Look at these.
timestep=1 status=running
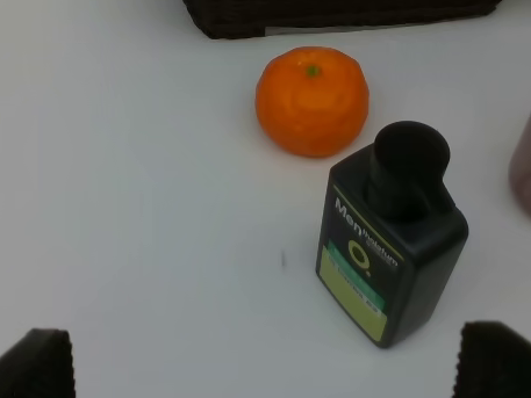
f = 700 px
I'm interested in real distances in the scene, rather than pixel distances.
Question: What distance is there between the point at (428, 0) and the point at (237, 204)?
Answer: approx 8.7 inches

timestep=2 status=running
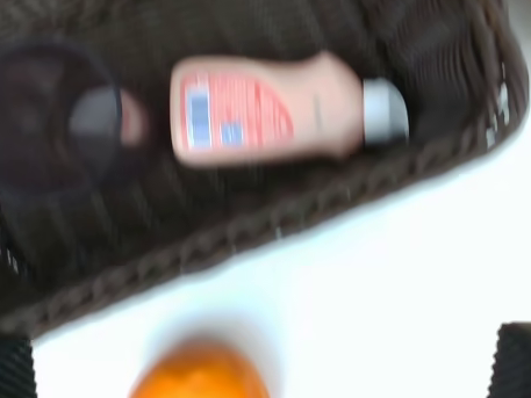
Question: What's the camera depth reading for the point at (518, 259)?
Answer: The camera is 14.5 inches from the point at (518, 259).

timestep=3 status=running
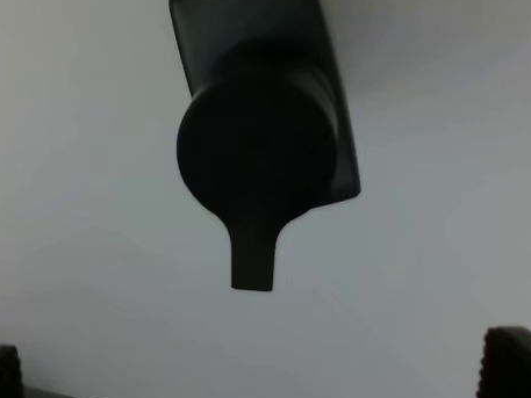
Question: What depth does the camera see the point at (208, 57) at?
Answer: Its depth is about 6.4 inches.

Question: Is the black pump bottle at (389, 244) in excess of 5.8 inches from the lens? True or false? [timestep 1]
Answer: true

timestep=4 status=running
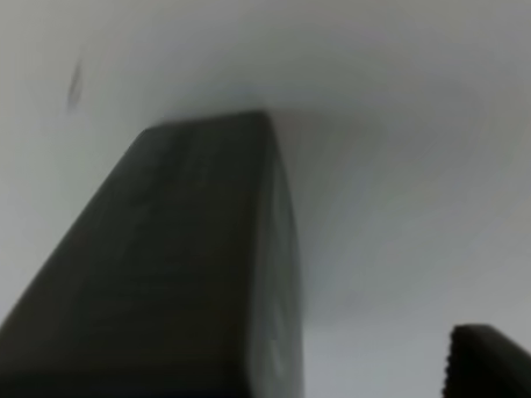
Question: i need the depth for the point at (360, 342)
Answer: That's 7.6 inches.

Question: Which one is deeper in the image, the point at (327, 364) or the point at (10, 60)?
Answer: The point at (327, 364) is more distant.

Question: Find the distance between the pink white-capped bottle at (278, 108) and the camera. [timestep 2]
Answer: 13.3 inches from the camera.

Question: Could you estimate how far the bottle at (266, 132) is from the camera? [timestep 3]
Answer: It's about 5.2 inches away.

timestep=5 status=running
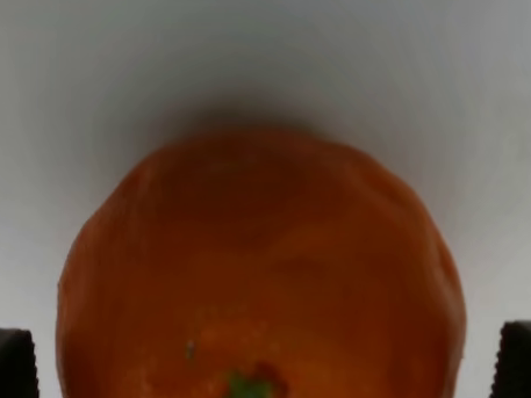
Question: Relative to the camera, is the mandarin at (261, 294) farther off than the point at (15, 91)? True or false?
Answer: false

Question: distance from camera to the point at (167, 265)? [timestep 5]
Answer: Roughly 4.3 inches.

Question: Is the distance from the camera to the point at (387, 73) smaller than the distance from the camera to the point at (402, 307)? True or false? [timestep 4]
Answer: true

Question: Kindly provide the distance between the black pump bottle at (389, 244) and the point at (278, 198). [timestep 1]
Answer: Somewhere around 5.4 inches.

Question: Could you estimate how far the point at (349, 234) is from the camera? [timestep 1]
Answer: Depth: 13.8 inches.

